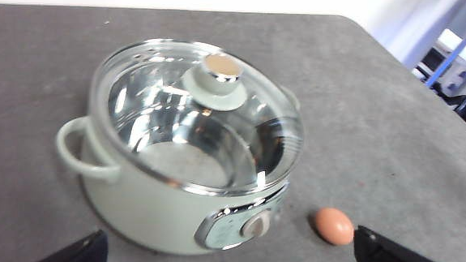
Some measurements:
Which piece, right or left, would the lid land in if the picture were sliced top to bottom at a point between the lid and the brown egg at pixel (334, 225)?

left

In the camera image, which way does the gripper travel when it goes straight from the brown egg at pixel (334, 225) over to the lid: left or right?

left

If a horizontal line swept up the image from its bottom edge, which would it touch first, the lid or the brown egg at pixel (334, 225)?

the brown egg

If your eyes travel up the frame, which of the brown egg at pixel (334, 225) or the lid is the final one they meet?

the lid

